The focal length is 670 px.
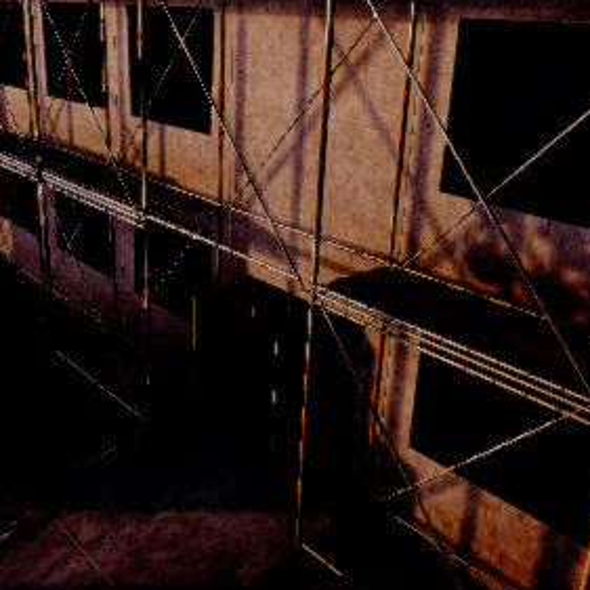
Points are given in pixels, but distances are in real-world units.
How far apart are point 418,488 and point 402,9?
275 inches

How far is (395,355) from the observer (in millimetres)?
10126

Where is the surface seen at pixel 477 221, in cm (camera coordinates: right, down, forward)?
(240, -97, 853)

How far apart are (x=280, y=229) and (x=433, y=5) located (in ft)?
14.9

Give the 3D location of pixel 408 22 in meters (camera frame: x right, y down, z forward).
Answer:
(1.53, -3.62, 8.63)

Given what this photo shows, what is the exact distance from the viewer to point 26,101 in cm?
1797

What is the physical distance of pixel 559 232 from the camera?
25.3 feet

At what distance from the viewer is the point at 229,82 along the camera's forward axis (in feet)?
38.1

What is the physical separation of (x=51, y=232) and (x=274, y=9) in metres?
10.6

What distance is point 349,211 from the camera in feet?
33.4

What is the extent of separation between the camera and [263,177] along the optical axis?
1151 centimetres

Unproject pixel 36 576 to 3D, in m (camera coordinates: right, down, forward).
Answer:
(-3.52, 3.86, 9.74)

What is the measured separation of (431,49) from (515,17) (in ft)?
4.03

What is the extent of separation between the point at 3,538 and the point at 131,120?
8.32 metres

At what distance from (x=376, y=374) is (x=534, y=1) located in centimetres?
553

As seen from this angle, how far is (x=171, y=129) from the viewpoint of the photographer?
13.3m

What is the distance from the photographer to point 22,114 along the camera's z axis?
18.3 meters

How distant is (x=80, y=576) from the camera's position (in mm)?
9706
